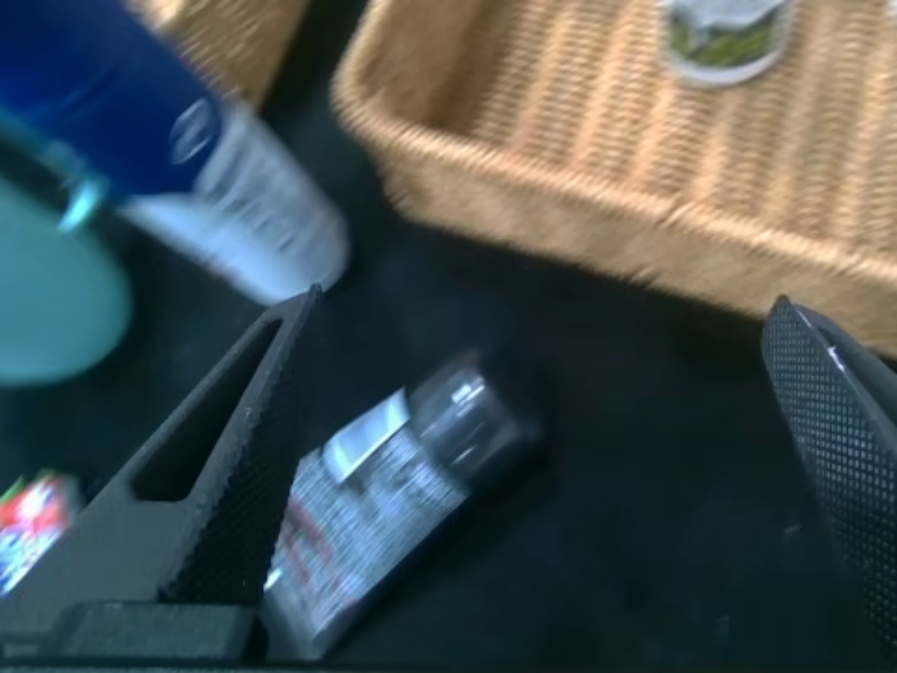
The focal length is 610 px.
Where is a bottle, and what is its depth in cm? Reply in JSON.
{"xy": [83, 75], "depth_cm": 14.4}
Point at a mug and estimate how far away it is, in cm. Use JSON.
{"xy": [15, 281], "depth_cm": 22.8}
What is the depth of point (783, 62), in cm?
27.6
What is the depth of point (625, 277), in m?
0.25
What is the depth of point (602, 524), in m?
0.23
